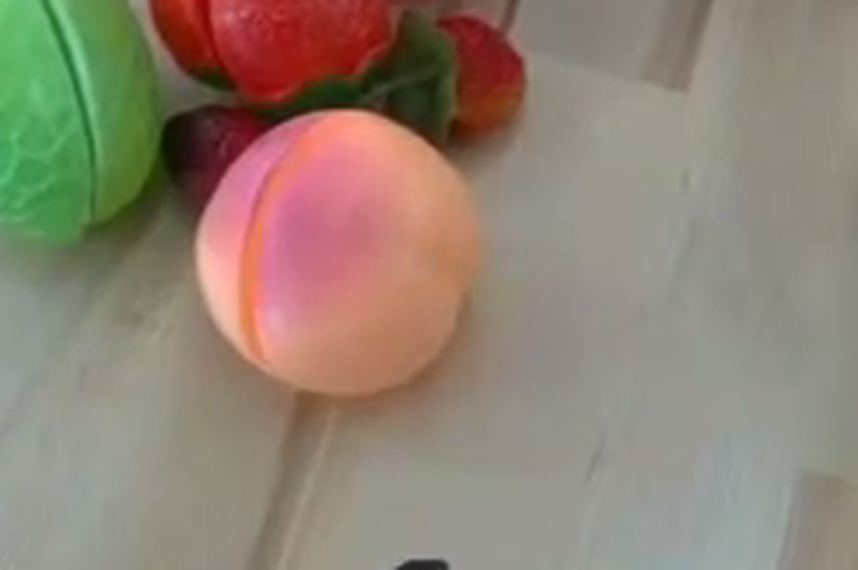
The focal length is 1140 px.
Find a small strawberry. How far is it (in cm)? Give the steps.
Position in the image: (488, 64)
Opposite edges: (477, 18), (493, 126)
Size in pixels = sqrt((493 - 477)^2 + (126 - 18)^2) = 109 px
Real size: about 2.3 cm
Distance = focal length * real size / size in pixels = 1140 * 2.3 / 109 = 24.1 cm
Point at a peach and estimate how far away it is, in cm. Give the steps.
Position in the image: (341, 250)
Opposite edges: (222, 180), (454, 324)
Size in pixels = sqrt((454 - 222)^2 + (324 - 180)^2) = 273 px
Real size: about 4.9 cm
Distance = focal length * real size / size in pixels = 1140 * 4.9 / 273 = 20.5 cm
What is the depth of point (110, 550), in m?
0.222
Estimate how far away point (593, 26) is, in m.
0.267
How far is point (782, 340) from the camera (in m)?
0.246
